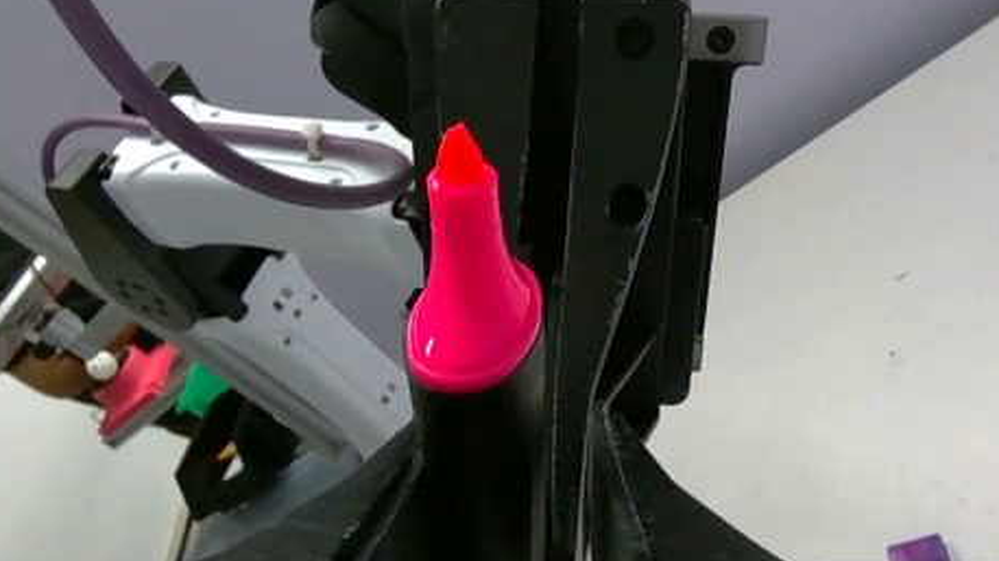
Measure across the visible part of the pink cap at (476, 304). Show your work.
True size ≈ 2.6 cm
Edges: (465, 391), (495, 173)
Size in pixels = √((495 − 465)² + (391 − 173)²) = 220 px
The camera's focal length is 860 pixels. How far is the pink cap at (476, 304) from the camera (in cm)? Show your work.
Distance = focal length × true size ÷ size in pixels = 860 × 2.6 ÷ 220 = 10.2 cm
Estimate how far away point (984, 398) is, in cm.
54.0
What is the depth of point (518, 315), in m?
0.103
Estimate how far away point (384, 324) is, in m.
0.958
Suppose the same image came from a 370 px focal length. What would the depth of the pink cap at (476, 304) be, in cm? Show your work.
Distance = focal length × true size ÷ size in pixels = 370 × 2.6 ÷ 220 = 4.4 cm
